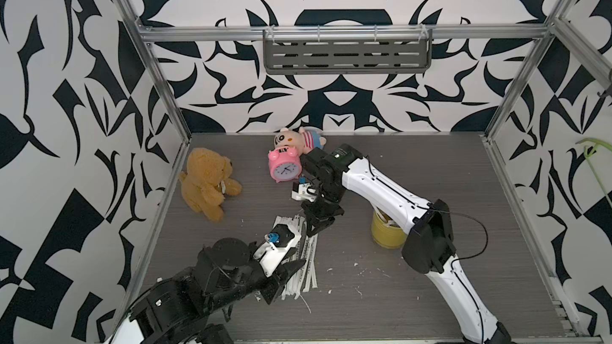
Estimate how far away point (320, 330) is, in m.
0.809
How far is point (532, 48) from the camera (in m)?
0.992
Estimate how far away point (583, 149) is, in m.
0.808
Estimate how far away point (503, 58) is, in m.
1.036
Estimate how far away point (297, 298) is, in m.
0.850
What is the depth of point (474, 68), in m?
1.065
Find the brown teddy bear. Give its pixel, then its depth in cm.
(206, 180), 88.1 cm
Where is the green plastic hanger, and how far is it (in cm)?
(587, 149), 80.3 cm
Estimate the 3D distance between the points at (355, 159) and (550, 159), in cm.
66.2
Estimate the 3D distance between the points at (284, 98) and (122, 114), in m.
0.494
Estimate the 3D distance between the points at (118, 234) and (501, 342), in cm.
97.9
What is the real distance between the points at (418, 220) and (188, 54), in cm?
86.8
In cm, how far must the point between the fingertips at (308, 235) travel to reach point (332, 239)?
13.6
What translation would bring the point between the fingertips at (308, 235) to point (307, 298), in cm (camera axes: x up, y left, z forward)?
-16.9, 0.4, 0.7
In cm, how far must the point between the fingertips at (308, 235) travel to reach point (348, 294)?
19.5
